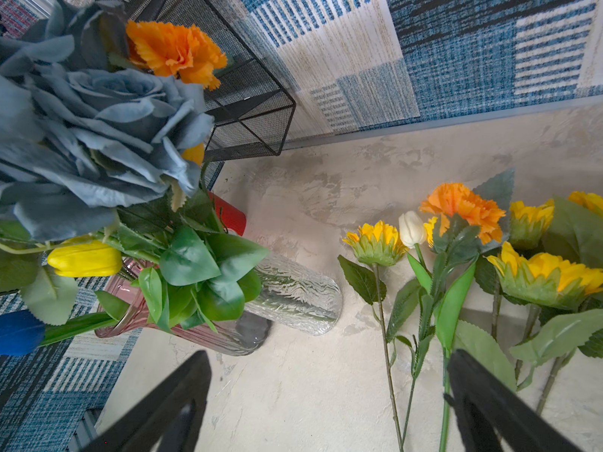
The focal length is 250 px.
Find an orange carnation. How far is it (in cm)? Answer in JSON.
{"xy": [452, 198], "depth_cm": 24.9}
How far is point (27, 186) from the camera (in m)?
0.137
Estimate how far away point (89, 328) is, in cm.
25.4
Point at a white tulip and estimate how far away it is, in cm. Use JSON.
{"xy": [412, 231], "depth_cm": 32.1}
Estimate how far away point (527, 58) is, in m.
0.337
